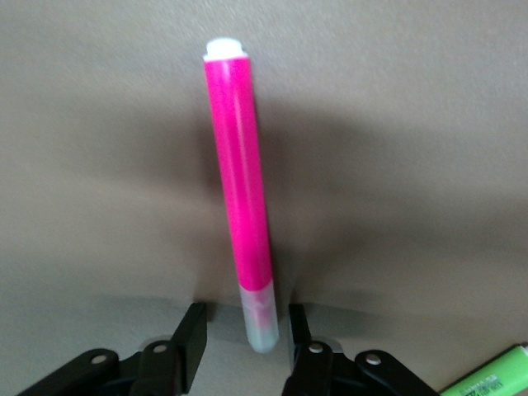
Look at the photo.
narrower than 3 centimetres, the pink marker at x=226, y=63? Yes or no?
Yes.
